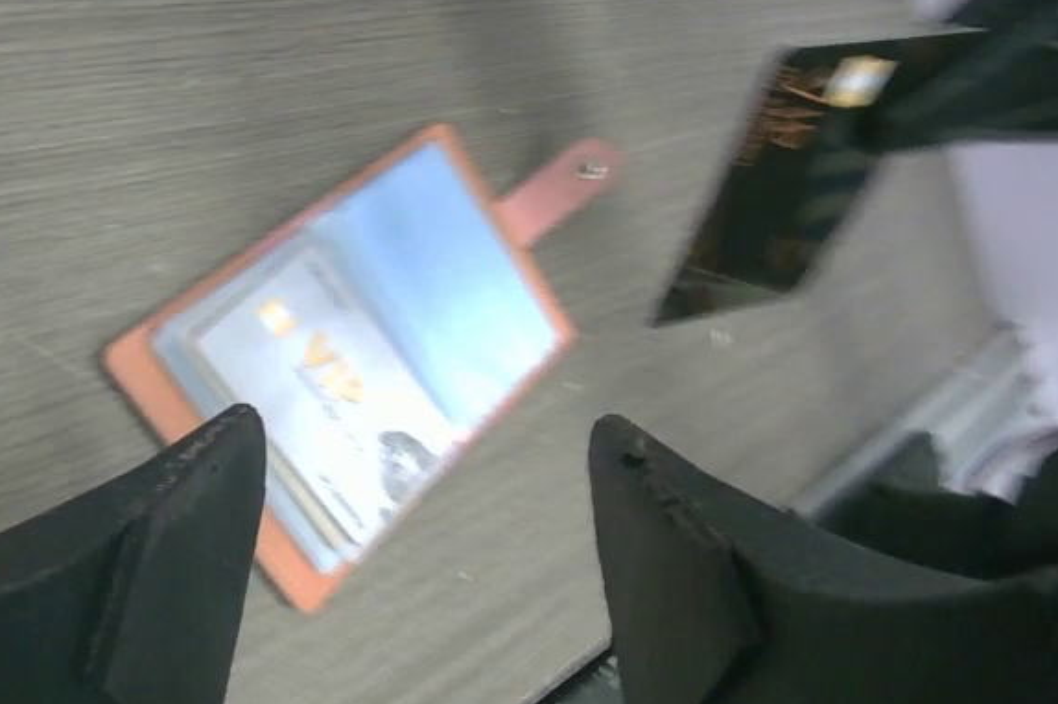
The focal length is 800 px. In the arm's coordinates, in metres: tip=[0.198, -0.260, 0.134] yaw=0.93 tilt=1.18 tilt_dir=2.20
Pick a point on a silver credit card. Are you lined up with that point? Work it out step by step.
Silver credit card: at (297, 354)
Where the gripper would land if lowered vertically: (196, 457)
Error right in the image ≈ 0.025 m
Error up in the image ≈ 0.033 m
Image right, in the arm's axes = (cos(yaw), sin(yaw)) = (cos(0.93), sin(0.93)) = (0.598, 0.802)
Image up, in the arm's axes = (-sin(yaw), cos(yaw)) = (-0.802, 0.598)
Move = error right * image right + error up * image up = 0.025 * (0.598, 0.802) + 0.033 * (-0.802, 0.598) = (-0.012, 0.040) m
Goal = tip + move = (0.198, -0.260) + (-0.012, 0.040) = (0.186, -0.220) m
Distance to move = sqrt((-0.012)^2 + 0.040^2) = 0.042 m
Lined up (within 0.02 m)? 0.042 >= 0.02, so no
